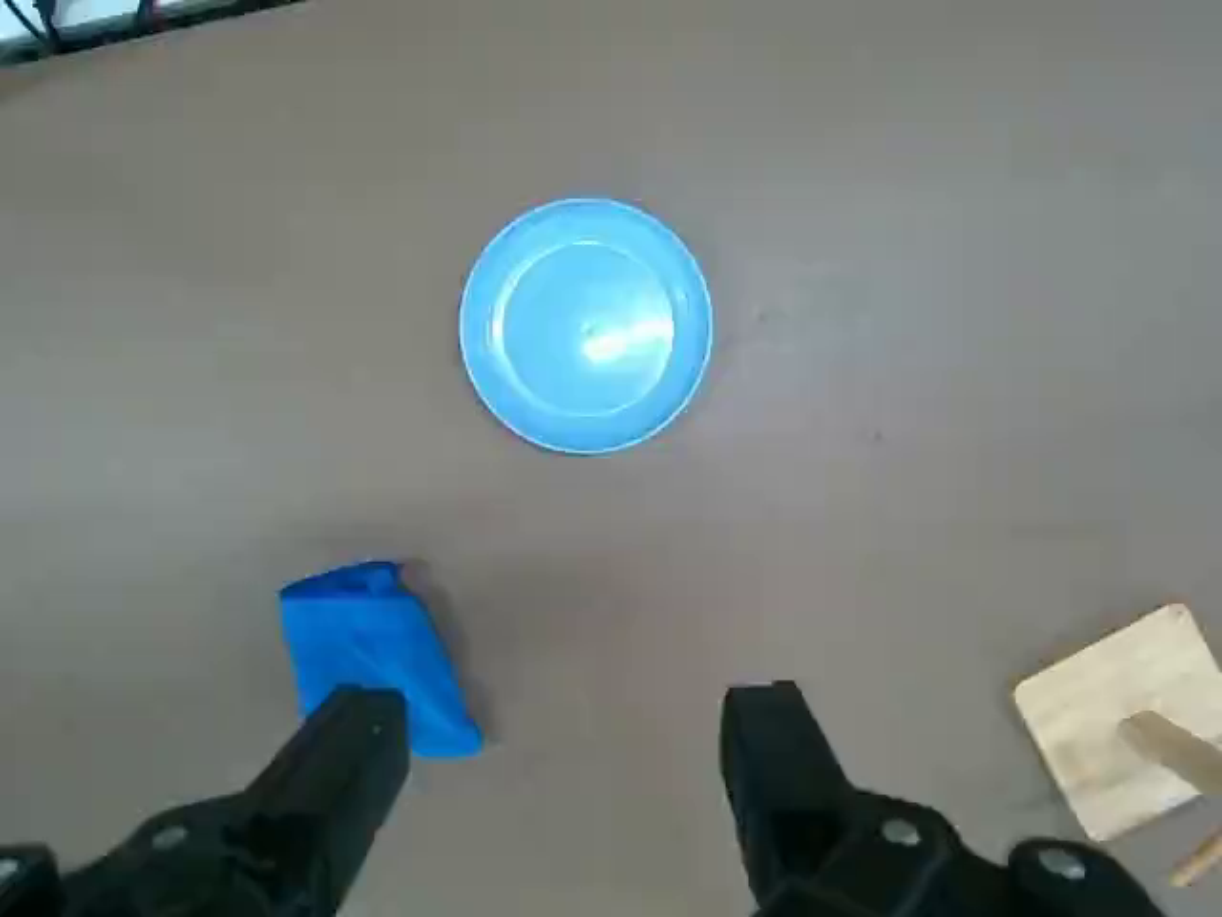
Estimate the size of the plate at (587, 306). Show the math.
True span ≈ 19.8 cm
Opposite edges: (586, 199), (586, 453)
Span in pixels = 453 − 199 = 254 px
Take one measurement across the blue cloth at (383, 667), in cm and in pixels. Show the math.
True span ≈ 12.3 cm
Opposite edges: (299, 704), (439, 643)
Span in pixels = √((439 − 299)² + (704 − 643)²) = 153 px
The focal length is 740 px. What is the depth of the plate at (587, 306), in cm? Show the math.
Distance from the camera = focal length × true span / span in pixels = 740 × 19.8 / 254 = 57.7 cm
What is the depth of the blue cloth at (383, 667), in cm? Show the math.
Distance from the camera = focal length × true span / span in pixels = 740 × 12.3 / 153 = 59.5 cm
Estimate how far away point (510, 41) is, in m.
0.58
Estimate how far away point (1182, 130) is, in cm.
57.9
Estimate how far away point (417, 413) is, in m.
0.61
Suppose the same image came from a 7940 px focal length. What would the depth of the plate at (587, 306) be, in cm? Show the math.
Distance from the camera = focal length × true span / span in pixels = 7940 × 19.8 / 254 = 618.9 cm
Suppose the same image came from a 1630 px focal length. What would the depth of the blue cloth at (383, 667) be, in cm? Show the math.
Distance from the camera = focal length × true span / span in pixels = 1630 × 12.3 / 153 = 131.0 cm
